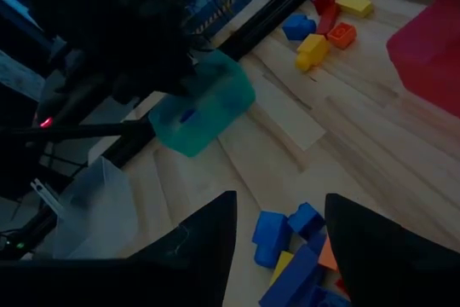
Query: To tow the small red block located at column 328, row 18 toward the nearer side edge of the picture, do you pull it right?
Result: yes
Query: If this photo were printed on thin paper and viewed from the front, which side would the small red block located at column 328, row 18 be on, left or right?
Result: right
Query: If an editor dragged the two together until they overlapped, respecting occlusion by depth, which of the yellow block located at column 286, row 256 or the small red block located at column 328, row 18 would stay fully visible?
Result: the yellow block
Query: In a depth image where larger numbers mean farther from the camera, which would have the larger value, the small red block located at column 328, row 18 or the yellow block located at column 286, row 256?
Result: the small red block
